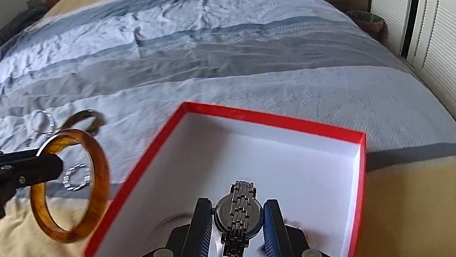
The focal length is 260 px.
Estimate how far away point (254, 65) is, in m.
0.408
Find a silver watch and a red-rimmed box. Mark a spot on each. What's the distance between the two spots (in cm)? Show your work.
Silver watch: pixel (237, 215), depth: about 11.3 cm
Red-rimmed box: pixel (309, 166), depth: about 25.8 cm
Difference across the image: about 7.5 cm
Depth difference = 25.8 - 11.3 = 14.5 cm
Total distance = sqrt(difference across the image^2 + depth difference^2) = sqrt(7.5^2 + 14.5^2) = 16.3 cm
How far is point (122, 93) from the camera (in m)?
0.390
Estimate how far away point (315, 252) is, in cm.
8.0
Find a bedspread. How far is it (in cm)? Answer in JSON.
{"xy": [223, 28], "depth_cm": 56.7}
